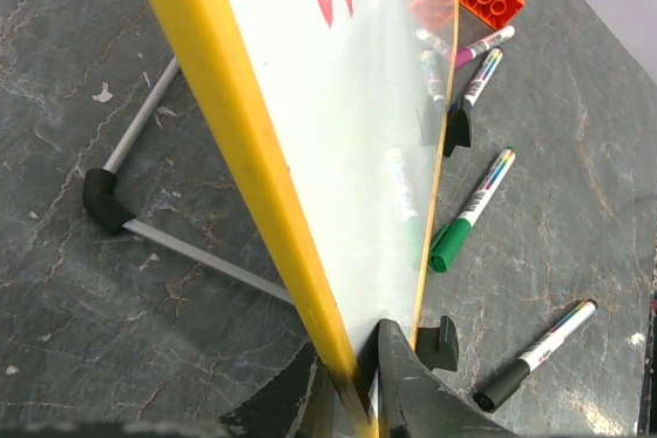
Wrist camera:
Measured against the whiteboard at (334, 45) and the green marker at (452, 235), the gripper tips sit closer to the whiteboard.
